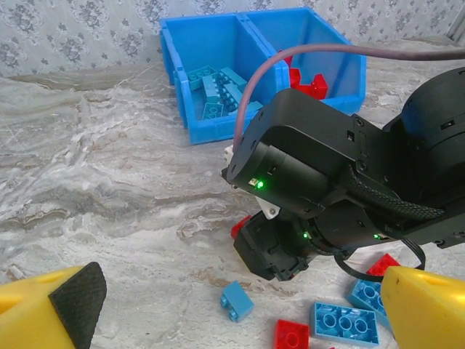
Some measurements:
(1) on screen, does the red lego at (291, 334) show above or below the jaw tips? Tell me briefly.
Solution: In the image, the red lego at (291, 334) is below the jaw tips.
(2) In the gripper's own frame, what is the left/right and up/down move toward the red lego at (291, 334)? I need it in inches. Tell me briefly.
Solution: You'd move 2.1 inches to the right and 7.6 inches down.
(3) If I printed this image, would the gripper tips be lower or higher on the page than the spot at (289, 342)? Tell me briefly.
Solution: The gripper tips are higher in the image.
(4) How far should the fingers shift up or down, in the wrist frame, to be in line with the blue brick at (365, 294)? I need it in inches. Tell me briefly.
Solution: That's 7.0 inches down, gripper frame.
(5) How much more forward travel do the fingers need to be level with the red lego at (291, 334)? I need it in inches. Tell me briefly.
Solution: 4.6 inches from the fingertips.
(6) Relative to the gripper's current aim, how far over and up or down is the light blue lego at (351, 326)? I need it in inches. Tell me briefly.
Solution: Adjust 4.5 inches to the right and 7.6 inches down.
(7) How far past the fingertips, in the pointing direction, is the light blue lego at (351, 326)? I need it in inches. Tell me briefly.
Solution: Roughly 4.9 inches ahead of the tips.
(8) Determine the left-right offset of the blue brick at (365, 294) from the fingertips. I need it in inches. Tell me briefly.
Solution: Should be 5.4 inches to the right.
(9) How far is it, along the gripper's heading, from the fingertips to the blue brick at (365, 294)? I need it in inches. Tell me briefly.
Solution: 6.1 inches or so.
